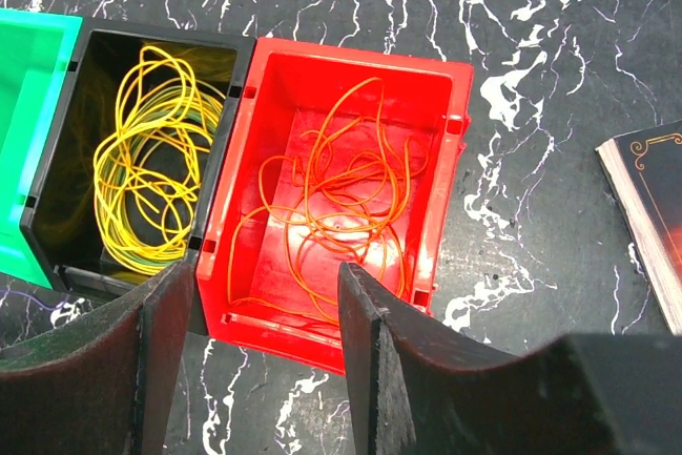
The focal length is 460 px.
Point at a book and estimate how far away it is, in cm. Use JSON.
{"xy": [666, 161], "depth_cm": 26.1}
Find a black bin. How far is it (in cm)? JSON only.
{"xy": [60, 229], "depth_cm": 30.0}
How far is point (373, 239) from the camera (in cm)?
29.1
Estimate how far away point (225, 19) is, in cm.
35.9
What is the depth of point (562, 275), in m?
0.28
